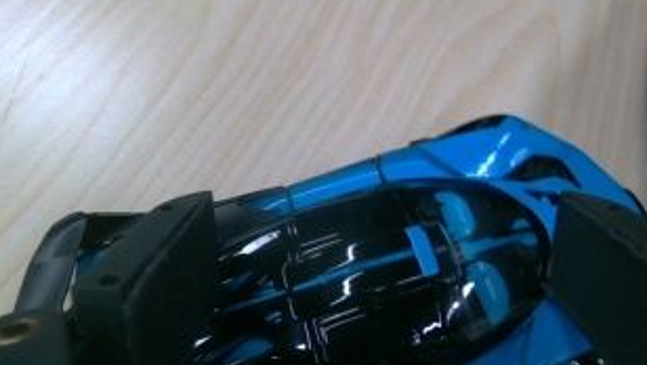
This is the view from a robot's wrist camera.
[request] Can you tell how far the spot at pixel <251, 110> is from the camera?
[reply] about 16.3 cm
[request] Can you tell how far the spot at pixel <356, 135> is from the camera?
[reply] about 15.3 cm
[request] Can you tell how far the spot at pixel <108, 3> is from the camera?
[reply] about 19.8 cm
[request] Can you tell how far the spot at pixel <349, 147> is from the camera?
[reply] about 15.2 cm
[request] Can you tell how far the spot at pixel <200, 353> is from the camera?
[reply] about 8.2 cm
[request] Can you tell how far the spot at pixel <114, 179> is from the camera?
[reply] about 15.6 cm
